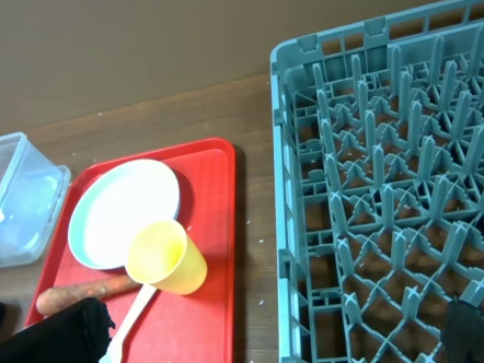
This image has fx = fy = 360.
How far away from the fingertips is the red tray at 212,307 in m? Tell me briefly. approx 0.361 meters
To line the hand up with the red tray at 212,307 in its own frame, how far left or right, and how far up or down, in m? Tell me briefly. The gripper should go 0.075 meters left and 0.242 meters down.
